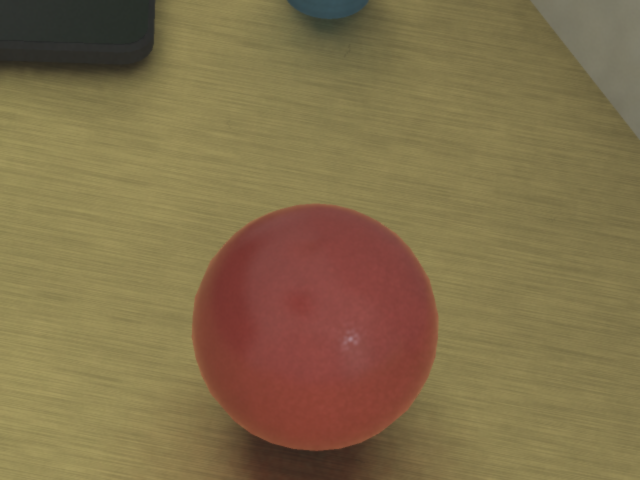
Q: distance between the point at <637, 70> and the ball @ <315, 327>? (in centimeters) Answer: Approx. 17.6 centimetres
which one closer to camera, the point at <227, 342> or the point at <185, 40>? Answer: The point at <227, 342>
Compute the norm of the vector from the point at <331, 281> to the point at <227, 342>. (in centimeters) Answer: Approx. 3.2 centimetres
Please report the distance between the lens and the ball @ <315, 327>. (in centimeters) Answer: Approx. 74.1 centimetres
